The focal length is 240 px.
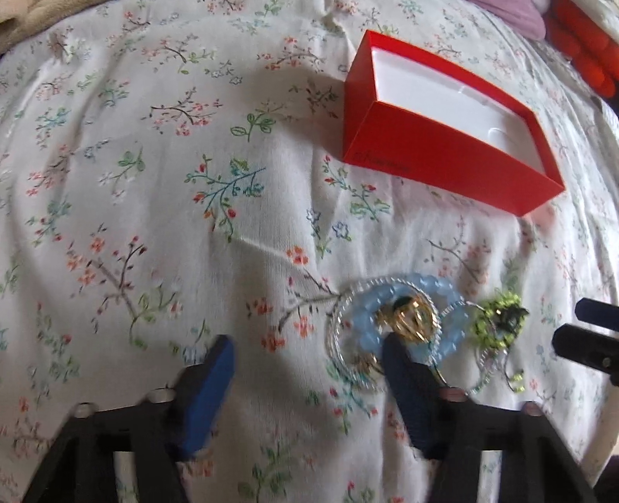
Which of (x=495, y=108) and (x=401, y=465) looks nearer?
(x=401, y=465)

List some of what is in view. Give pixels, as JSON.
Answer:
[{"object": "blue bracelet", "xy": [409, 312]}]

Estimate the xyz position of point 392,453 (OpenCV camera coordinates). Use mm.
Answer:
(48, 112, 132)

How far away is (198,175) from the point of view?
0.155 m

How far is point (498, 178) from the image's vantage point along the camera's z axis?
16.8 centimetres

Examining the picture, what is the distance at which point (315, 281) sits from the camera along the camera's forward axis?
15.1cm

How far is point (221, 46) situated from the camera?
7.48 inches

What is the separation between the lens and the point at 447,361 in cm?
15.6

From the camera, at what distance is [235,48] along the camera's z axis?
191 mm

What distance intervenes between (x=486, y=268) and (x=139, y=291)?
22.6 cm

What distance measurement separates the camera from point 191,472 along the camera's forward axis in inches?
4.30

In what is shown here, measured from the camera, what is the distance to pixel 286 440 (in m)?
0.123

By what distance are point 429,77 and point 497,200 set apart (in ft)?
0.375

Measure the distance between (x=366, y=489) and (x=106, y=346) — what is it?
0.167 metres

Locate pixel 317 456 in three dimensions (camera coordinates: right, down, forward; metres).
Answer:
(0.004, 0.103, 0.123)

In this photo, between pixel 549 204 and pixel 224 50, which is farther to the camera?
pixel 549 204

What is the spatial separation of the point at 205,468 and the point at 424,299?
160mm

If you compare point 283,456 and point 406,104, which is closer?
point 283,456
